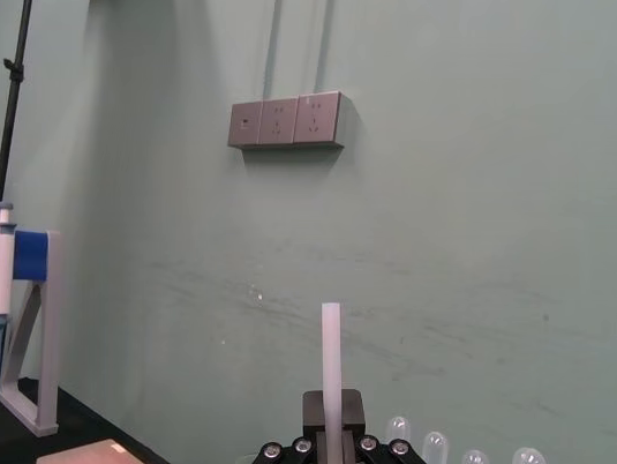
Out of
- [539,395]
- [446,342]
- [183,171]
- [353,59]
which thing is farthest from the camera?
[183,171]

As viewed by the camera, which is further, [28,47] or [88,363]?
[28,47]

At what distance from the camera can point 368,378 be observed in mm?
721

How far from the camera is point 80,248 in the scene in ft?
4.356

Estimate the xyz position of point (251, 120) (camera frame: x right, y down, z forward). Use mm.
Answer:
(-111, -218, 895)

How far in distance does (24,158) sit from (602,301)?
5.928 ft

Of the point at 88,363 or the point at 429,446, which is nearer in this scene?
the point at 429,446

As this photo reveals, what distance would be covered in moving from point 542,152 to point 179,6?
951mm

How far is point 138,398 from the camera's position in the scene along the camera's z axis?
108.3 centimetres

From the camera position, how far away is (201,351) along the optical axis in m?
0.964

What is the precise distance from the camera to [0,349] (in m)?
0.579

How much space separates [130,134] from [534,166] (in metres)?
1.006

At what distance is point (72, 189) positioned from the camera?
139.4 centimetres

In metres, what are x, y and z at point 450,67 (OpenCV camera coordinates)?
(0.215, -0.249, 0.692)

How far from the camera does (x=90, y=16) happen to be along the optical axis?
4.698ft

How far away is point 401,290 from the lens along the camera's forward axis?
702mm

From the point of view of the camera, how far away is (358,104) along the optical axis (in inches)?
30.94

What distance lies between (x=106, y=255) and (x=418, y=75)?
3.087ft

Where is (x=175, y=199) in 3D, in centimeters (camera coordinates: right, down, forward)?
(-31.3, -7.7, 106.9)

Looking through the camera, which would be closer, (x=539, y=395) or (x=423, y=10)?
(x=539, y=395)

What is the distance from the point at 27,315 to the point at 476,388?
66.8 cm

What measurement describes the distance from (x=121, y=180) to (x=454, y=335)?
963 millimetres

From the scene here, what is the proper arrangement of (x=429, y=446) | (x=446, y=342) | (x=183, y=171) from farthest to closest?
(x=183, y=171) > (x=446, y=342) > (x=429, y=446)
